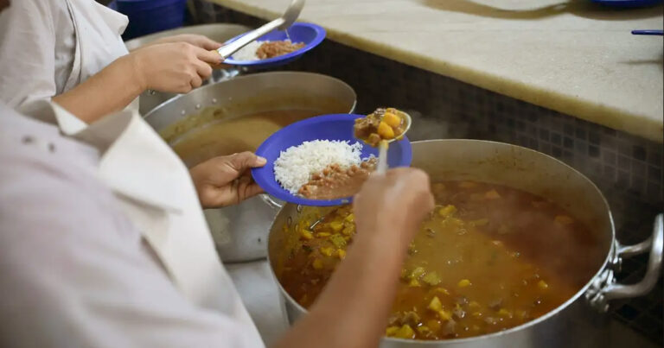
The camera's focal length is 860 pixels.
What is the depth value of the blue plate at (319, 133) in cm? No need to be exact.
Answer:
It's roughly 123 centimeters from the lens.
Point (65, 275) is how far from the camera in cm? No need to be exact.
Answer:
The camera is 71 centimeters from point (65, 275).
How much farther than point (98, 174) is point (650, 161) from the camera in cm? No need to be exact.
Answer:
Close to 36 centimeters.
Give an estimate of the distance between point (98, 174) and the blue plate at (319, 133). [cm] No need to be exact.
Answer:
Around 50 centimeters.
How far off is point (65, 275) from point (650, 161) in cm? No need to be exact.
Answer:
About 77 centimeters, straight-line.
